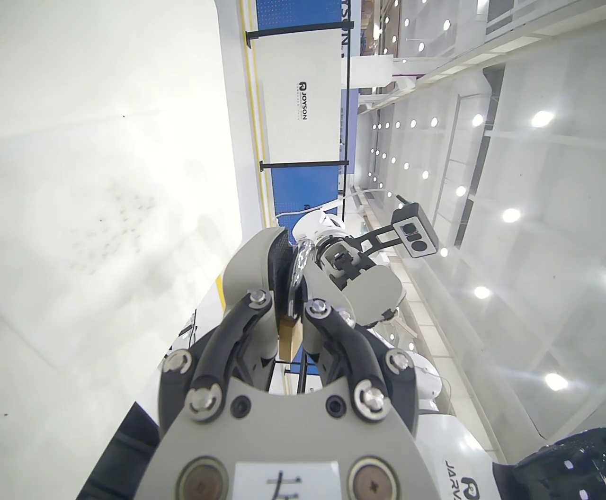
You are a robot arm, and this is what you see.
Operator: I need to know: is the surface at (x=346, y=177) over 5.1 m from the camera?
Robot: no
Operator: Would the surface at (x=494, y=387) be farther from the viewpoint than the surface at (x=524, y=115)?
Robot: yes
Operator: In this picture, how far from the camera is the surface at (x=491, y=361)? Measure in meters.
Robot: 6.46 m
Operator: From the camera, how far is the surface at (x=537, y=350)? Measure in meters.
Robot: 5.29 m
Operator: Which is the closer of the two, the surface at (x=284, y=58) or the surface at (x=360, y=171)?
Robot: the surface at (x=284, y=58)
